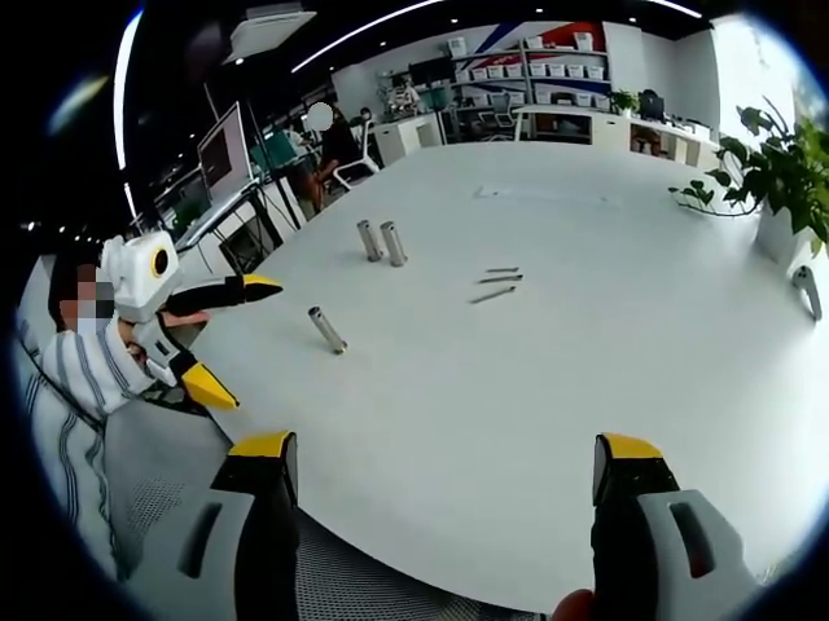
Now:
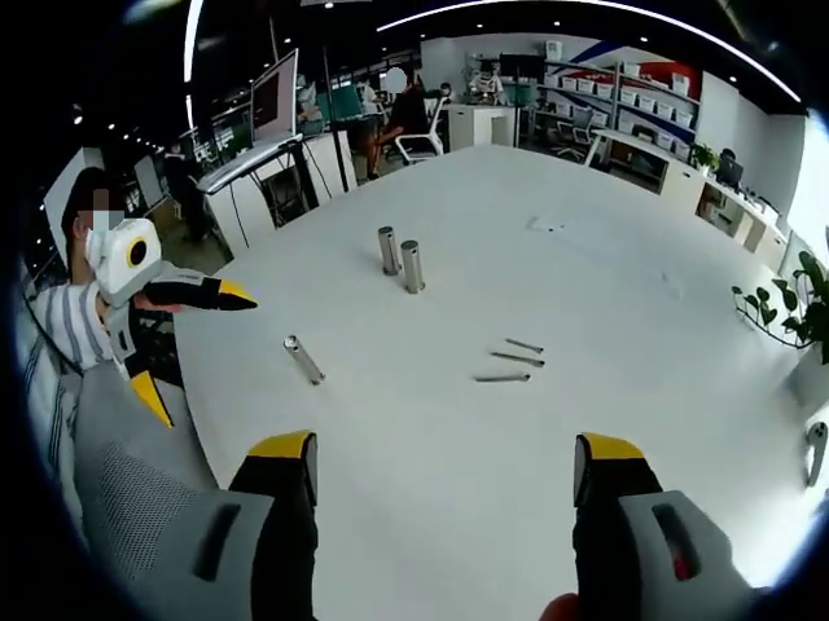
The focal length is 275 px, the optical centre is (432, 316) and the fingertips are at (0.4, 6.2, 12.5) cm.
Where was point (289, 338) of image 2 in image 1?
[311, 311]
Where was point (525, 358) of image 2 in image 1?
[506, 277]
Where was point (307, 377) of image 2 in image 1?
[331, 348]
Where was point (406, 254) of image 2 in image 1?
[386, 233]
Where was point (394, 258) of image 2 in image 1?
[375, 245]
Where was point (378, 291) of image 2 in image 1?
[369, 272]
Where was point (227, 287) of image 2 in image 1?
[250, 279]
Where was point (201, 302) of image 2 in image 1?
[227, 300]
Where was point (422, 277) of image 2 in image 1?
[404, 252]
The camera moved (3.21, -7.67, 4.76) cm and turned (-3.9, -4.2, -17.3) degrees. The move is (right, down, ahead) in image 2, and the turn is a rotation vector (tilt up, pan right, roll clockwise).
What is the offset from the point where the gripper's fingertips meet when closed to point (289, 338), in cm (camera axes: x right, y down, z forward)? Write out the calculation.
In image 1: (311, 311)
Lens distortion: too large to triangulate
Estimated depth: about 21.5 cm
Right of the camera: about -12.4 cm
Down from the camera: about 1.9 cm
From the fingertips = (right, down, depth) - fingertips = (-12.4, 1.9, 21.5) - (0.4, 6.2, 12.5) = (-12.8, -4.3, 9.0) cm
Would closing now pinch that exact spot? no
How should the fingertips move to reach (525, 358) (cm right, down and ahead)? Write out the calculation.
In image 1: (506, 277)
Lens distortion: small
Without the rotation = (506, 277) rotated by (3.9, 4.2, 17.3) degrees = (540, 285)
Parallax in y = 285 - 358 = -73 px
Pixels from centre = 285 - 316 = -31 px
Depth = (focal length * move down - pixels from centre * move ahead) / parallax = (275 * (-7.67) - (-31) * 4.76) / (-73) = (-2109.25 - (-147.56)) / (-73) = -1961.69 / (-73) = 26.9 cm
Right of the camera: about 9.5 cm
Down from the camera: about 4.3 cm
From the fingertips = (right, down, depth) - fingertips = (9.5, 4.3, 26.9) - (0.4, 6.2, 12.5) = (9.1, -1.9, 14.4) cm
Would closing now pinch that exact spot? no
